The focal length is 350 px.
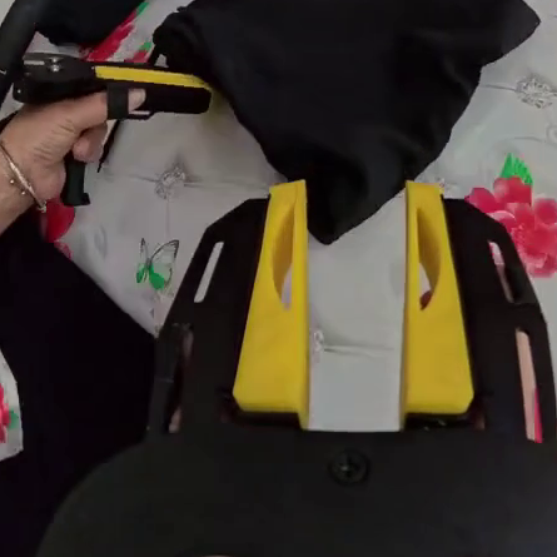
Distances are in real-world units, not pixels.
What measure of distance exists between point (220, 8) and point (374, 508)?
444 millimetres

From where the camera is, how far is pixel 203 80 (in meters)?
0.298

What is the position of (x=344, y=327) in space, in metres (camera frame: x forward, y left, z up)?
(0.254, -0.047, -0.036)

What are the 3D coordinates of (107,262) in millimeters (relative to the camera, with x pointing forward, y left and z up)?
(350, 178, 10)

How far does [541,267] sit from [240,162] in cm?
27.2

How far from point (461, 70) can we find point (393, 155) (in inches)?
4.16

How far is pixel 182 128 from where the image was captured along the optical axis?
0.358m

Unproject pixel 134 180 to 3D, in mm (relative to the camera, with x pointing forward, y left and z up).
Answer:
(364, 161, 99)

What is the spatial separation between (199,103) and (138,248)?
15.2 centimetres

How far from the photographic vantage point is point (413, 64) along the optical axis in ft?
0.795

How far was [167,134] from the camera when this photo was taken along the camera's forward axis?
364 mm

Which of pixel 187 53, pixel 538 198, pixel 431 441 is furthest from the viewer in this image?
pixel 187 53

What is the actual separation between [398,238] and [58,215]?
1.318ft

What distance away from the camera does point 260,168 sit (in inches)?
12.11

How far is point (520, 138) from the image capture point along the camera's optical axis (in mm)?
231

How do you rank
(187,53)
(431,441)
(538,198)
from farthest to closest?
1. (187,53)
2. (538,198)
3. (431,441)

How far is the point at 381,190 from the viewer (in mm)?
228

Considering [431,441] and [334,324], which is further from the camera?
[334,324]

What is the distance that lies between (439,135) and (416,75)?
0.058 metres

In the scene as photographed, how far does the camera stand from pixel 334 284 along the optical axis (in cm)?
26.3

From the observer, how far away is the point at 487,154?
9.47 inches

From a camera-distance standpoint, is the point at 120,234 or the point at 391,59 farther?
the point at 120,234
